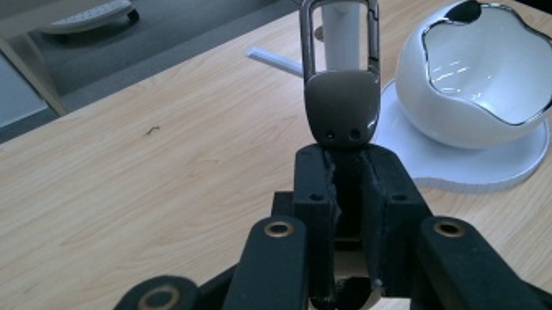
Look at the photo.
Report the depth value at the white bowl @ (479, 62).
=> Roughly 35.0 cm from the viewpoint.
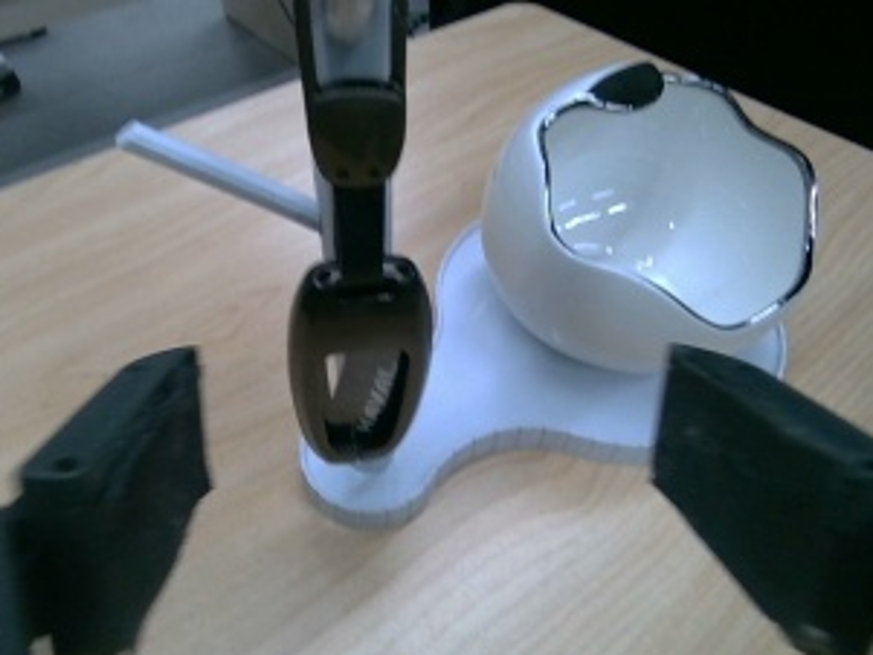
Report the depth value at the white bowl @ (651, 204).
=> Roughly 30.8 cm from the viewpoint.
